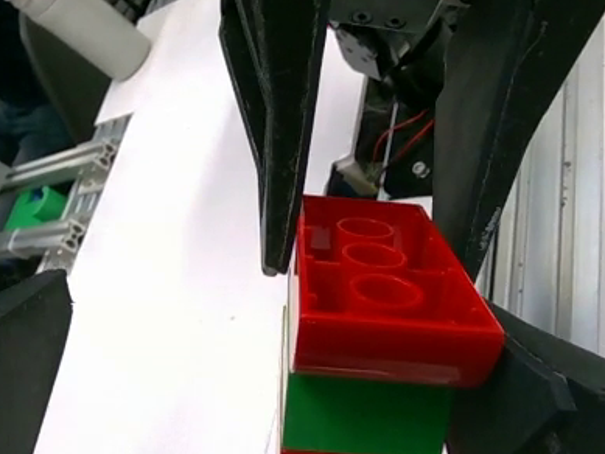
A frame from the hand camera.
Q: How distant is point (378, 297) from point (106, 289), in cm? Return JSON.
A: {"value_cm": 60.4}
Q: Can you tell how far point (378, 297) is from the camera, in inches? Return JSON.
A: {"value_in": 4.2}
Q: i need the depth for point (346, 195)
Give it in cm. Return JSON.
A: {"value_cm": 51.9}
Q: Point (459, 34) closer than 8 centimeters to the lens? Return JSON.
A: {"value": false}
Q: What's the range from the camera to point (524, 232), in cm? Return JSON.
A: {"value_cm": 41.0}
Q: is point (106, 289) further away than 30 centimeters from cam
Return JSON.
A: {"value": true}
